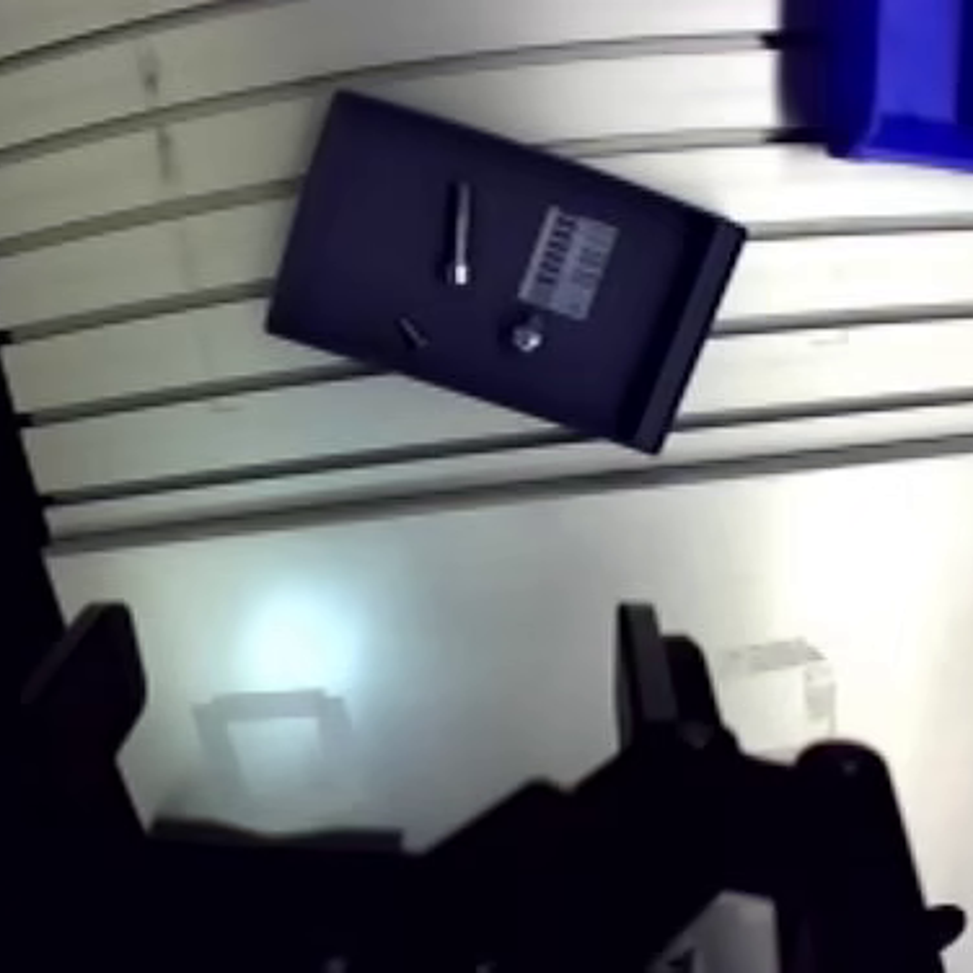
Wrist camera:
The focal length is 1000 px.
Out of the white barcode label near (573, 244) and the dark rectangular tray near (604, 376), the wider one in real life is the dark rectangular tray.
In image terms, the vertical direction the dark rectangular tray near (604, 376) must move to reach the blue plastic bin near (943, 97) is up.
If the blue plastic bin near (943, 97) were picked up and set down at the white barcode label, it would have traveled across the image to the left.
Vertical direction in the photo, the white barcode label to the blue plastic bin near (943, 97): up.
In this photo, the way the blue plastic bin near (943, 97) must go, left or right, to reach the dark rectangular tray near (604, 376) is left.
